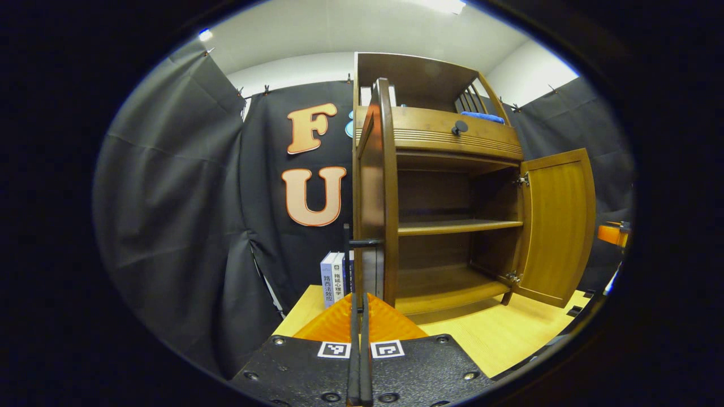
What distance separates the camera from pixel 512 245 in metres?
0.47

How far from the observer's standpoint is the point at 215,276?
0.52 metres

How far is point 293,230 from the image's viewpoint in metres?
0.89

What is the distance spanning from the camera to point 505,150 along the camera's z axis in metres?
0.42

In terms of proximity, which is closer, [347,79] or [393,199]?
[393,199]

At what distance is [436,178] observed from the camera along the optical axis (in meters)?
0.77

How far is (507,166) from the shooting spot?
0.47 metres

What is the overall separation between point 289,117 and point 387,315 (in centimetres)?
109.0

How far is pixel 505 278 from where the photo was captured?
1.519 feet

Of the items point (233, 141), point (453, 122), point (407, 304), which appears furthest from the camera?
point (233, 141)

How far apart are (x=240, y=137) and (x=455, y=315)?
139.8cm

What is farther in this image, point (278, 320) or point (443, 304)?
point (278, 320)

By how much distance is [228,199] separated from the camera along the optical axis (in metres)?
0.70

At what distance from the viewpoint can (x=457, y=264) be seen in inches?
30.24

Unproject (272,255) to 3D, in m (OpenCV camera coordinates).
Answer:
(-0.476, 0.308, 0.851)

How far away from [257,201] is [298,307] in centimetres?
60.9

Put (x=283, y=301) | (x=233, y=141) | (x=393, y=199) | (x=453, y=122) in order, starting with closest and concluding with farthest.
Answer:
(x=393, y=199), (x=453, y=122), (x=233, y=141), (x=283, y=301)

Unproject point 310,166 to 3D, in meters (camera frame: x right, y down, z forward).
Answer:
(-0.254, -0.219, 0.858)

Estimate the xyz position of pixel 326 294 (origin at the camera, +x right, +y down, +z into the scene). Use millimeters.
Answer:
(-118, 337, 523)

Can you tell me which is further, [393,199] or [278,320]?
[278,320]

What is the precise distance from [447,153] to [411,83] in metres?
0.64

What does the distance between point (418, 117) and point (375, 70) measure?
520 mm

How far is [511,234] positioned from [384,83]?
0.67m
